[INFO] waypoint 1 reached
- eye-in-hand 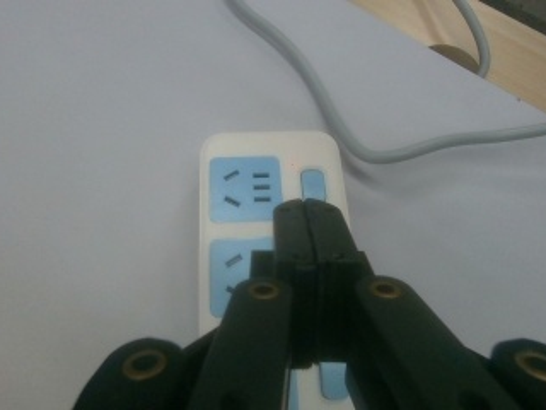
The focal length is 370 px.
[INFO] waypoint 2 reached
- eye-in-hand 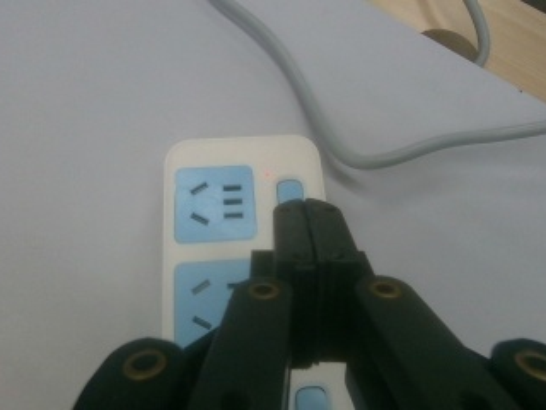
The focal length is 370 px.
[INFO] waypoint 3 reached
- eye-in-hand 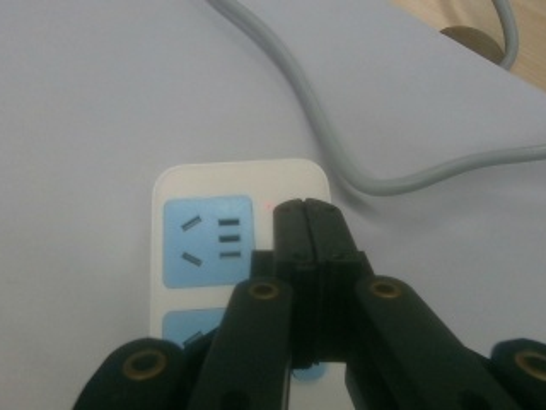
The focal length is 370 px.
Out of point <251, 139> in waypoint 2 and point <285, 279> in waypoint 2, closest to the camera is point <285, 279> in waypoint 2.
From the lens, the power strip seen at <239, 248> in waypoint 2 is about 15.5 cm away.
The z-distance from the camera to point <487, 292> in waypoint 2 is 18.7 cm.
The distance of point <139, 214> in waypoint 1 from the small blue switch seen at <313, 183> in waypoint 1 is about 9.6 cm.
